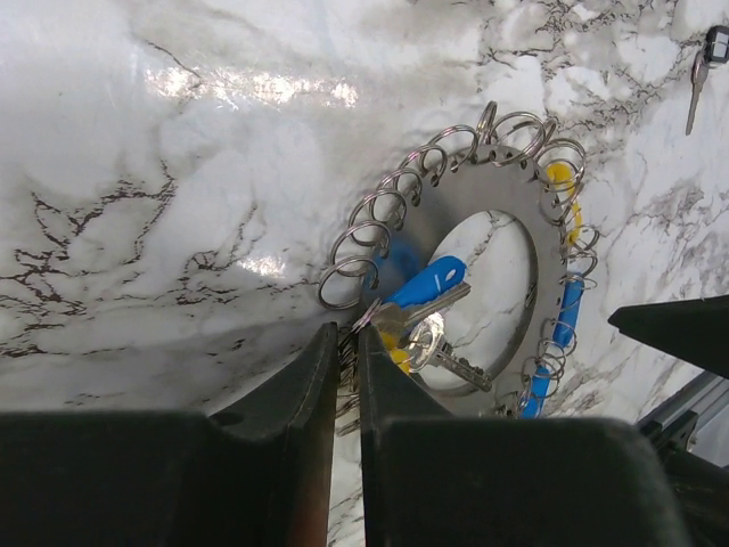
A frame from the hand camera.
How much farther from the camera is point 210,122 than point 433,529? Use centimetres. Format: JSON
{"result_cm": 8.7}
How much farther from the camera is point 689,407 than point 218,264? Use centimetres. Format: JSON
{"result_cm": 37.8}
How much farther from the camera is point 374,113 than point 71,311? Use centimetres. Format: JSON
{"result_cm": 3.9}
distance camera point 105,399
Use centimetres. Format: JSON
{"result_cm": 11.8}
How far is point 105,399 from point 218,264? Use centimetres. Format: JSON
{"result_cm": 4.6}
